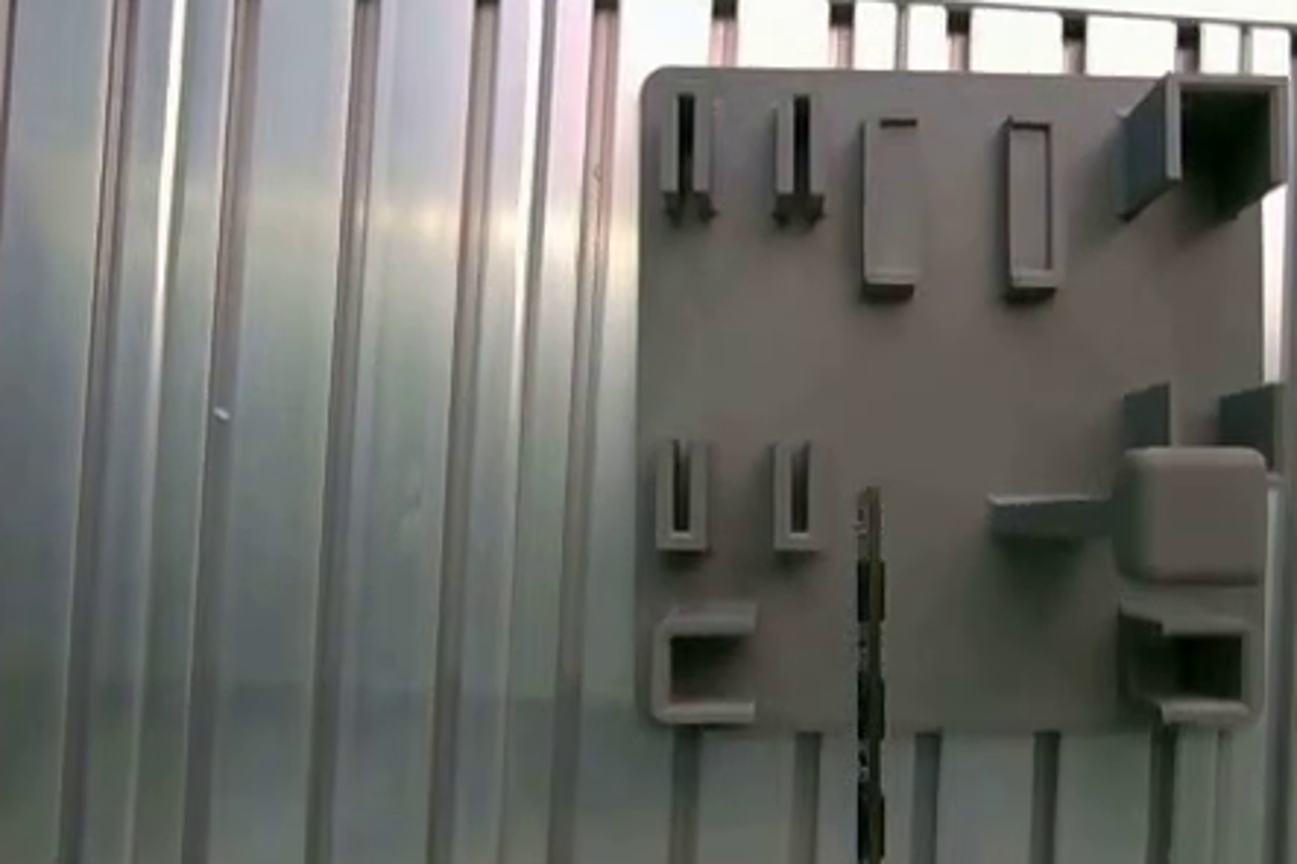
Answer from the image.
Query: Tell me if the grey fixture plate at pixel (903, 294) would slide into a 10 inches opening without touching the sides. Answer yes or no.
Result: yes
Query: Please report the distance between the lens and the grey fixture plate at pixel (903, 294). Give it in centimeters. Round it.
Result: ~38 centimeters
